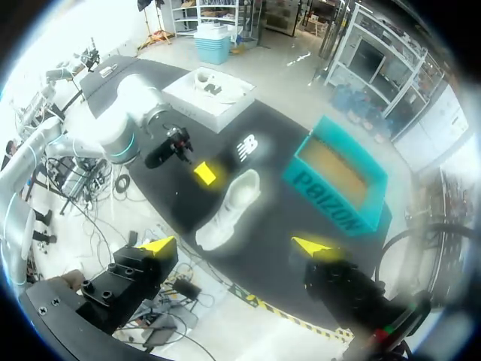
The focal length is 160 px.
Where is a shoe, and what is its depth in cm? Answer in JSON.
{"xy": [243, 193], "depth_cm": 49.1}
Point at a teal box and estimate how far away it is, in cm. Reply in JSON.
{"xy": [359, 221], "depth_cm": 40.1}
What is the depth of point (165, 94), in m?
0.641
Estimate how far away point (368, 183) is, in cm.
56.9
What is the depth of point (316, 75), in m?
2.127
